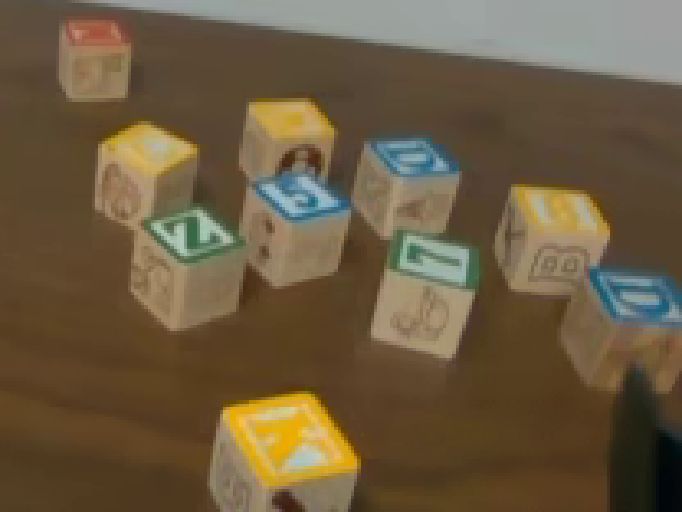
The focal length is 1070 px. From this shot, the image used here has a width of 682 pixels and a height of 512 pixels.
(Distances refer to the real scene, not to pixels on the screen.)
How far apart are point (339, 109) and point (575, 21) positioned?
0.516ft

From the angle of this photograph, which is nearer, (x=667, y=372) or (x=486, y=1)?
(x=667, y=372)

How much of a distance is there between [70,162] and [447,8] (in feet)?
0.84

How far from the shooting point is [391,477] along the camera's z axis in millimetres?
352

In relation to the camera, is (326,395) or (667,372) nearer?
(326,395)

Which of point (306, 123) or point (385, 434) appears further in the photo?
point (306, 123)

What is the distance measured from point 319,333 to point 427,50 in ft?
0.90

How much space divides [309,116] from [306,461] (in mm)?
202

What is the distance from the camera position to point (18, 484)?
0.31m

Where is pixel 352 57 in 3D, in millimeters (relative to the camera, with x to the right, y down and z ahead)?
(5, -110, 608)

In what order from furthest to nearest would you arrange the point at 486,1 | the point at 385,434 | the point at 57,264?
1. the point at 486,1
2. the point at 57,264
3. the point at 385,434

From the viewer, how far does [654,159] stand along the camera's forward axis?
22.40 inches

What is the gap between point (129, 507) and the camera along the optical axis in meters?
0.32

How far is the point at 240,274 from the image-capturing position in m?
0.39

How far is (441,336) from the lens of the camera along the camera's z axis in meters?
0.40

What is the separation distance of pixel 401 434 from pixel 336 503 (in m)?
0.06

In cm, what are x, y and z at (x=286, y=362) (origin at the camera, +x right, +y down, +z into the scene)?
(-2.0, 3.7, 38.4)

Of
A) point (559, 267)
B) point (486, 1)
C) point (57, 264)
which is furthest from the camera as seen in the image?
point (486, 1)

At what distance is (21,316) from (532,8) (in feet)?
1.20

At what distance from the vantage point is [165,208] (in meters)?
0.43

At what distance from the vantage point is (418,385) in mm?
390

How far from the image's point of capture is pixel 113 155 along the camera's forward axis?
41.6cm

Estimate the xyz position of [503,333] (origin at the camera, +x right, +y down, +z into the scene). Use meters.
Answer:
(0.056, 0.027, 0.426)
